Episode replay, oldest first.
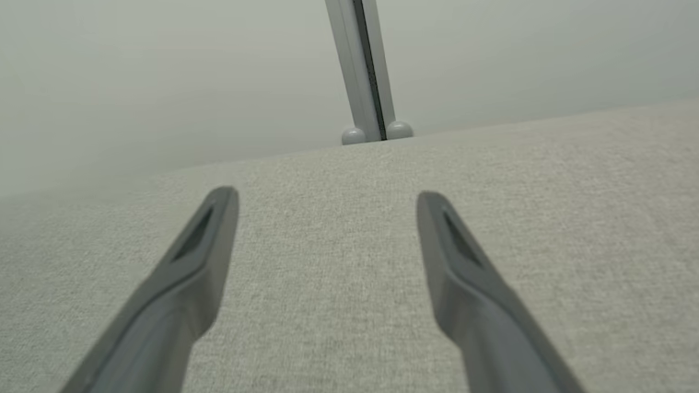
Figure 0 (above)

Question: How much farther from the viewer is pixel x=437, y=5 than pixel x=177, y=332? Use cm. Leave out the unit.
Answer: 51

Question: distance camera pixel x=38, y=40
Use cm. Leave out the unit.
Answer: 68

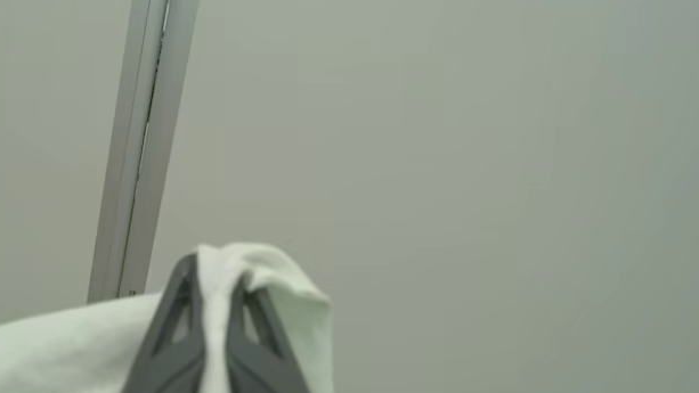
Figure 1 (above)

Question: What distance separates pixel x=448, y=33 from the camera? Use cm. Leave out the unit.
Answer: 64

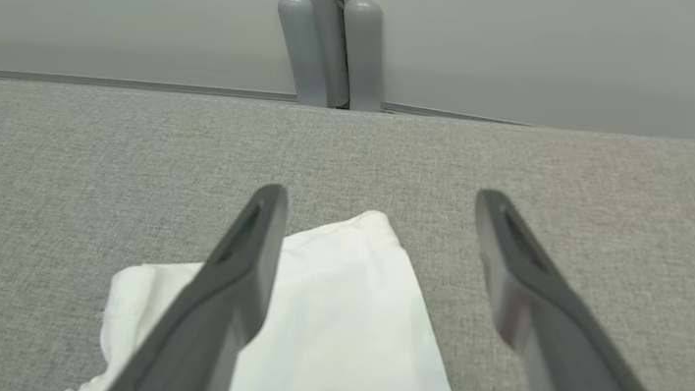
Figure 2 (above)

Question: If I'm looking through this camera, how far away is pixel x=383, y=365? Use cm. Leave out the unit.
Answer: 18

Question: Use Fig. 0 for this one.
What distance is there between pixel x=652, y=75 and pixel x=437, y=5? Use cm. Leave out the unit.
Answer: 30

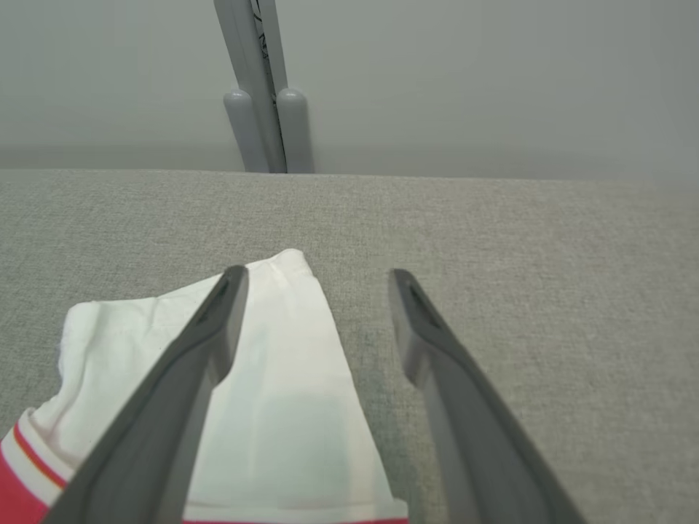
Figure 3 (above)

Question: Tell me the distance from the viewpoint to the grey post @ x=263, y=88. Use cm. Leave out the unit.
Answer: 45

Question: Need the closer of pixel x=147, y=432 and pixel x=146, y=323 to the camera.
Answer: pixel x=147, y=432

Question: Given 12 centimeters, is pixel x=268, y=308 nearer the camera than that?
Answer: Nope.

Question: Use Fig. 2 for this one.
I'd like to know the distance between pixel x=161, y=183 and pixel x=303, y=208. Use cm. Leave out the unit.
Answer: 7

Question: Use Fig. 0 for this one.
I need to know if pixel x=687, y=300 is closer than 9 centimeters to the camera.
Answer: Nope.

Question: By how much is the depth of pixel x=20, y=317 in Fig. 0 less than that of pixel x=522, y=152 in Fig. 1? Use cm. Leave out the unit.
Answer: 39

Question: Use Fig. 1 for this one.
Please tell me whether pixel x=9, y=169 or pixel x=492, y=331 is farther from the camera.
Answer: pixel x=492, y=331

